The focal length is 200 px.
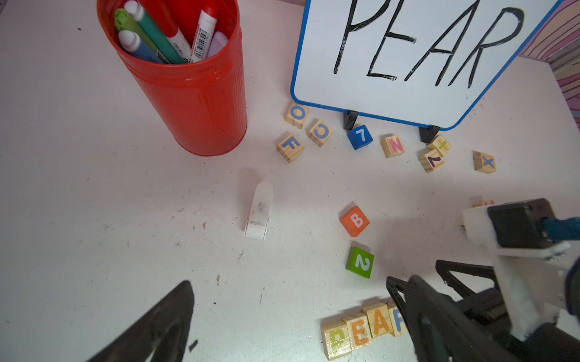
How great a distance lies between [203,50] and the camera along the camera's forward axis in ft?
0.71

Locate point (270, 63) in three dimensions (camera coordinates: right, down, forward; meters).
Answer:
(-0.035, -0.187, 0.351)

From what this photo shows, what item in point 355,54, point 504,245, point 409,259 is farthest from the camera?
point 409,259

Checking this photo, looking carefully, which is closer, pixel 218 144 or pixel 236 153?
pixel 218 144

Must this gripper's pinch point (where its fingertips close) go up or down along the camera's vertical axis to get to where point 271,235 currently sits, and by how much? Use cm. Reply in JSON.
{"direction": "down", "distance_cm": 2.2}

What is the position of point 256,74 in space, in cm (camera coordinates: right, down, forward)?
(-5.7, -16.1, 33.9)

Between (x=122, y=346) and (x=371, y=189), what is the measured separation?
0.32 metres

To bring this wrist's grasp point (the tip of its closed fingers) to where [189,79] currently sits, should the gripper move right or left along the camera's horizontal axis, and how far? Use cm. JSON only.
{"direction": "left", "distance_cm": 7.7}

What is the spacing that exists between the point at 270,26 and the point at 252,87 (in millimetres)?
137

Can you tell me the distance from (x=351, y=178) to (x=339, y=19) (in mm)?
200

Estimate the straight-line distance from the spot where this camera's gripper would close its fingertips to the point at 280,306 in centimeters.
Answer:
18.4

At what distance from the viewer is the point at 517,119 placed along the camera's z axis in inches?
17.41

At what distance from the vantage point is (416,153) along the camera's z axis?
35.9 cm

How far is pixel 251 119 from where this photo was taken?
314 mm

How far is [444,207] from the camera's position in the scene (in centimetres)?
33.8

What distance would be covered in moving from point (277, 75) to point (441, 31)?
23.4 centimetres

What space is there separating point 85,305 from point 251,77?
34.3 cm

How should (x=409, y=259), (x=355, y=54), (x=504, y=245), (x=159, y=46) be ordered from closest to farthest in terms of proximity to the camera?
(x=504, y=245)
(x=159, y=46)
(x=355, y=54)
(x=409, y=259)

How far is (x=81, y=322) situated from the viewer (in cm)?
21.0

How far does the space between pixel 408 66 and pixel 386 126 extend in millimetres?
97

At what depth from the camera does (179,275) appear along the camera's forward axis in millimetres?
238

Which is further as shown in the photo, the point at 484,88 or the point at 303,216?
the point at 484,88

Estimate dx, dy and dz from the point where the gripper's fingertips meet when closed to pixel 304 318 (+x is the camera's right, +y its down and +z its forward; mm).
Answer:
(18, 113, 157)

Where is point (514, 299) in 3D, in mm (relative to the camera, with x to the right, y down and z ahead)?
(175, 89, 158)

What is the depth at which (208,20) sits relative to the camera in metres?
0.20

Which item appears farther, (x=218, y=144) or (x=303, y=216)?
(x=303, y=216)

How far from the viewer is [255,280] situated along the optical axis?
253 mm
